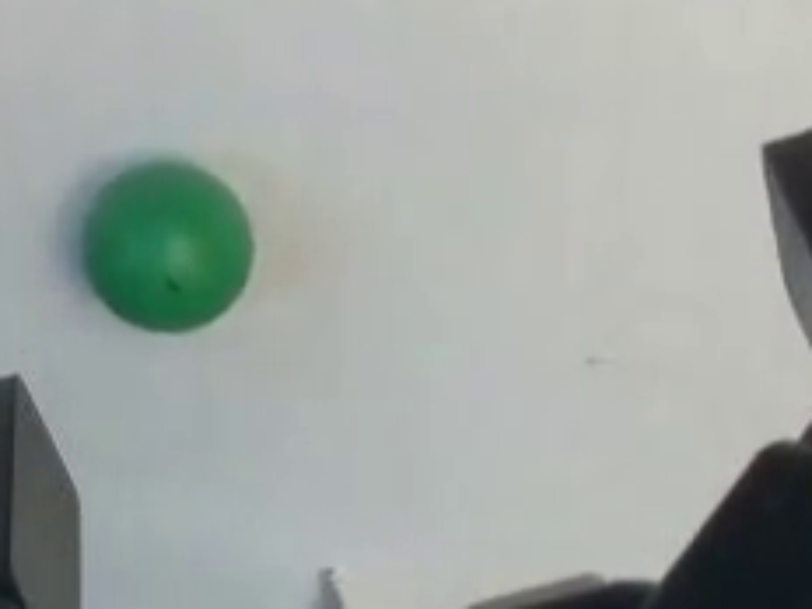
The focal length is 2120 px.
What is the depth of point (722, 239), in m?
0.57
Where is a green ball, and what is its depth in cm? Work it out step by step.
Location: (169, 243)
Opposite edges: (105, 184), (227, 305)
Size in the image = sqrt((227 - 105)**2 + (305 - 184)**2) = 172 px
Actual size ~ 4.4 cm
Depth = focal length * actual size / size in the image = 2120 * 4.4 / 172 = 54.2 cm
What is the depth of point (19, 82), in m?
0.55
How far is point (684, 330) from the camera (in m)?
0.59
